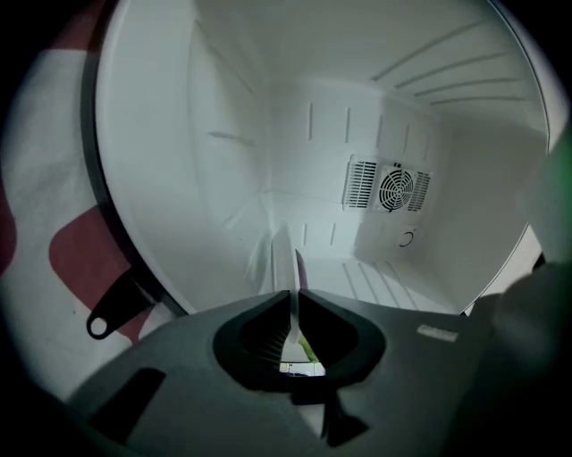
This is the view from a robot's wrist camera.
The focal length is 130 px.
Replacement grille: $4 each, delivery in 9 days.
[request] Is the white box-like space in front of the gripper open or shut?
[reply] It's open
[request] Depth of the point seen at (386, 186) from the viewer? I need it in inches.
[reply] About 8.7 inches
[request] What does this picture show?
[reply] A dark gripper is in front of a white, ribbed compartment with a round grille on its back wall, with red and white fabric off to the left.
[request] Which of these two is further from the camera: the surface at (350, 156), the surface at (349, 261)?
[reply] The surface at (349, 261)
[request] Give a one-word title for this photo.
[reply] Compartment
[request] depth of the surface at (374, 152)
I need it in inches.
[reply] About 7.7 inches
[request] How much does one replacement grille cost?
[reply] $4
